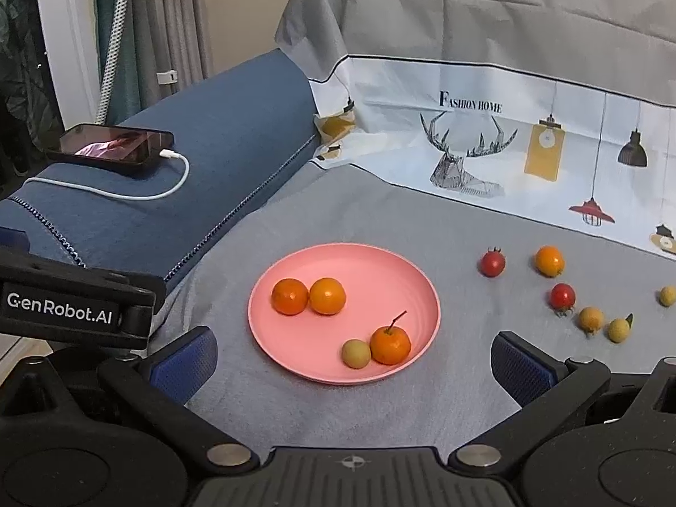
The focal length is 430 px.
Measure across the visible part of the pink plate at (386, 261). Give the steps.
Actual size ~ 19.9 cm
Opposite edges: (247, 314), (440, 314)
Apparent size = 440 - 247 = 193 px
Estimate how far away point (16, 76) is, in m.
1.353
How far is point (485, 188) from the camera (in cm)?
67.1
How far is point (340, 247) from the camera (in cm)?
51.1
